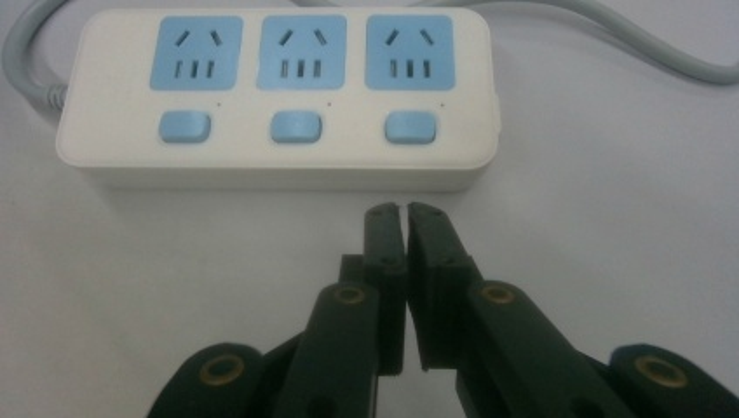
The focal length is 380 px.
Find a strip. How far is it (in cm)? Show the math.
Position in the image: (276, 98)
Opposite edges: (65, 99), (497, 99)
Apparent size = 497 - 65 = 432 px
True size ≈ 16.8 cm
Distance from the camera = focal length · true size / apparent size = 380 · 16.8 / 432 = 14.8 cm
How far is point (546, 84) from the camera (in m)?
0.18
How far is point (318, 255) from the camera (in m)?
0.16
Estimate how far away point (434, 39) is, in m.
0.15
